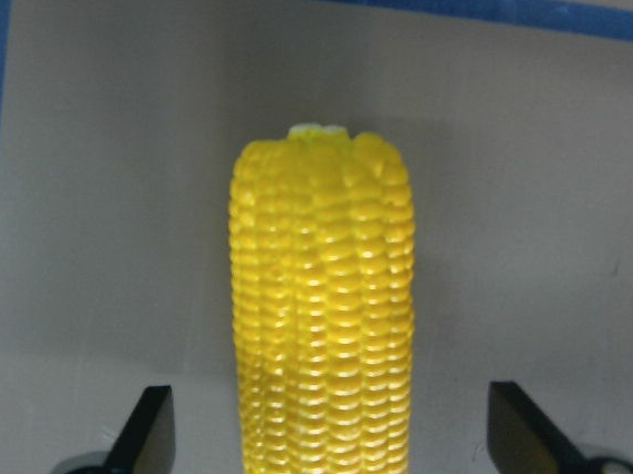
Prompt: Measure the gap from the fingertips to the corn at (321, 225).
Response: 6.6 cm.

